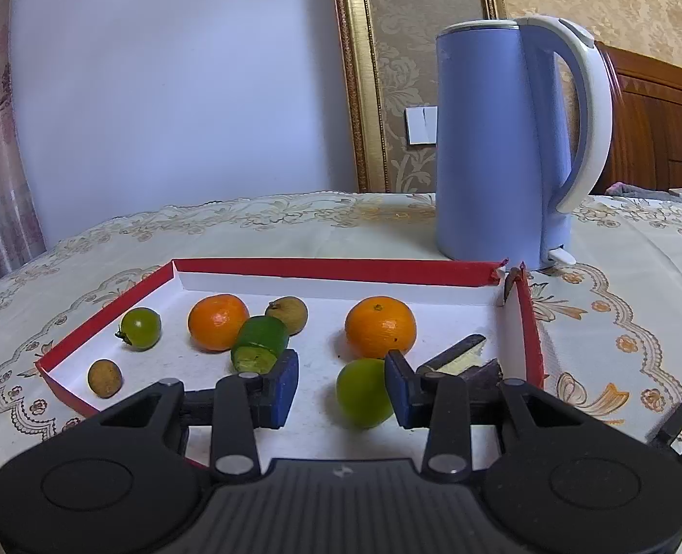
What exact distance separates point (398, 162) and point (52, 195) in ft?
4.026

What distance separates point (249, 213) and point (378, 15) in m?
0.572

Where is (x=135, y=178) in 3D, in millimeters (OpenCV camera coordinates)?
(-645, -307, 977)

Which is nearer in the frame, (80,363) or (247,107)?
(80,363)

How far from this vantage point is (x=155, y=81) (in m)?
0.852

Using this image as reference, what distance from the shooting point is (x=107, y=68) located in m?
0.823

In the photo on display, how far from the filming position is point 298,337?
260 mm

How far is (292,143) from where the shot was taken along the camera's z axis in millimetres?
924

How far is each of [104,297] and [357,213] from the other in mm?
366

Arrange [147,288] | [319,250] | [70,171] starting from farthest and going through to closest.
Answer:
[70,171], [319,250], [147,288]

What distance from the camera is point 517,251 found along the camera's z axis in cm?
30.6

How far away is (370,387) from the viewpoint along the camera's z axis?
16.9cm

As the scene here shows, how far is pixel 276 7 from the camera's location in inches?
29.77

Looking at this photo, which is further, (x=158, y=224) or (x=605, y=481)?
(x=158, y=224)

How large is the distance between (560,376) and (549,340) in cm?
3.7

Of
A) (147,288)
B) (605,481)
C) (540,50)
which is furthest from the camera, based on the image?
(147,288)

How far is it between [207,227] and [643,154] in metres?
1.079

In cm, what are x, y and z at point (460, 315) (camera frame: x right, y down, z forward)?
(8.7, 2.8, 25.5)

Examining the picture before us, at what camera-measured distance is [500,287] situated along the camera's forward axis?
0.252 m

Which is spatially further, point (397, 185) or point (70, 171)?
point (70, 171)

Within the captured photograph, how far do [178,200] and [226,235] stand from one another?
62.0 cm

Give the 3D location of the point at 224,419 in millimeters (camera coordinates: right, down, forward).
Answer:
(-25, 31, 71)

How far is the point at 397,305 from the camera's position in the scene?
0.715 feet
